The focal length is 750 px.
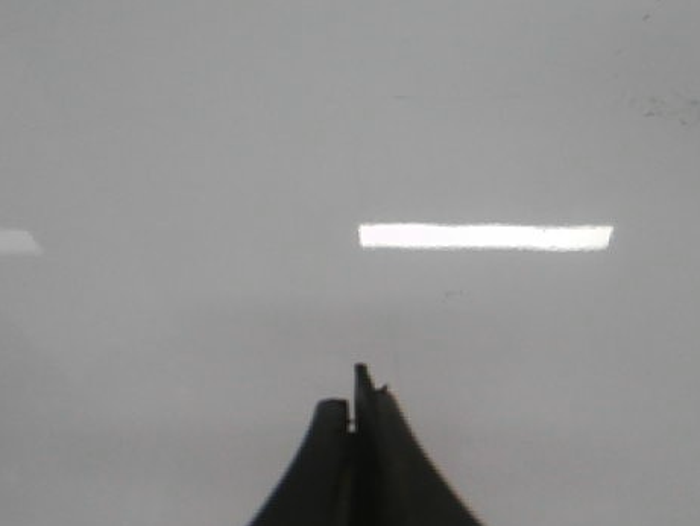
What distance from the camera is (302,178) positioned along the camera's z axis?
37.8 cm

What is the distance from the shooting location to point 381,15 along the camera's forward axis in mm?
374

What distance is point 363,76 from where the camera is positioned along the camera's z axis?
0.375 metres

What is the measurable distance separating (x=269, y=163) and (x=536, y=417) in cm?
18.2

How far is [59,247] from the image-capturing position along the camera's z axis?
0.394 meters

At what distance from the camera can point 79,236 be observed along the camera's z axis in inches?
15.45

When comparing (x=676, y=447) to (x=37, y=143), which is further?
(x=37, y=143)

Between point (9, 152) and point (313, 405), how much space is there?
209 mm

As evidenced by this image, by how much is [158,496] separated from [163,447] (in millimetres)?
25

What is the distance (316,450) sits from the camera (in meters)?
0.095

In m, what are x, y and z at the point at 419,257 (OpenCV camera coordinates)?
(0.035, -0.003, 0.371)

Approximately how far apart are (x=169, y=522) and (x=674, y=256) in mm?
283

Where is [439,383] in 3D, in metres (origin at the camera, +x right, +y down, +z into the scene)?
(0.044, 0.060, 0.371)

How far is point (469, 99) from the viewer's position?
36.9cm

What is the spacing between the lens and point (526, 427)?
0.366 metres

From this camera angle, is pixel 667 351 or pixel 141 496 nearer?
pixel 667 351

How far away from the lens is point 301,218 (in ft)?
1.240

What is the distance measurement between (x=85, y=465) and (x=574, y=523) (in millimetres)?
247

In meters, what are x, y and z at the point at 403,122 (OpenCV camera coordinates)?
(0.027, -0.070, 0.372)

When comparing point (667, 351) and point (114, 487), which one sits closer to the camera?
point (667, 351)

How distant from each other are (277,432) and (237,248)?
0.095 meters
